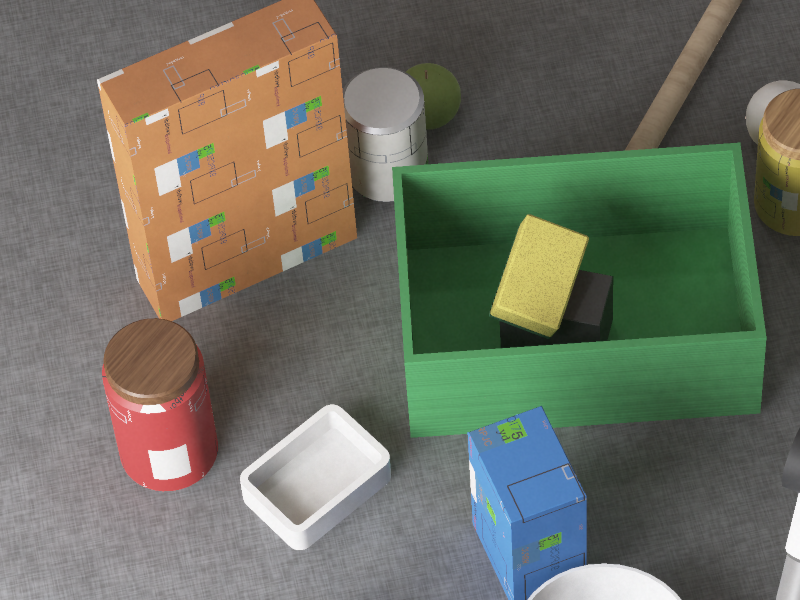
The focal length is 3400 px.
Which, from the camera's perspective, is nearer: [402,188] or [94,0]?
[402,188]

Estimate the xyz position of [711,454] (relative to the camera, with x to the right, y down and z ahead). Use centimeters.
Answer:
(26.5, 13.1, 288.7)

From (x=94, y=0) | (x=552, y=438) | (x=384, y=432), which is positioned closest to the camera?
(x=552, y=438)

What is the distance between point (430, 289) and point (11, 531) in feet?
1.398

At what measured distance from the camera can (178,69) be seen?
276.8 cm

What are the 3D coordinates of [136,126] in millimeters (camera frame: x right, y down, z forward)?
(-213, -140, 2746)

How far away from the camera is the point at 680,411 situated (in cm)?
289.8

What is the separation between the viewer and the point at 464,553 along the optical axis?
2845mm

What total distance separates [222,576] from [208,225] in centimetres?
30.1

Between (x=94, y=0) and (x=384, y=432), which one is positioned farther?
(x=94, y=0)

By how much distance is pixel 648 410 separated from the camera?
9.493 feet

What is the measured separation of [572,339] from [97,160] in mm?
487

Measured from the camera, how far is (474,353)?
9.225 feet

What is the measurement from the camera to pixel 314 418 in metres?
2.889

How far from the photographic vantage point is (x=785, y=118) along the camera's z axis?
291.9cm

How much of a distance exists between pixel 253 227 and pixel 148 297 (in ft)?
0.417

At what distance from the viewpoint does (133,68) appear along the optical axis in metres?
2.771
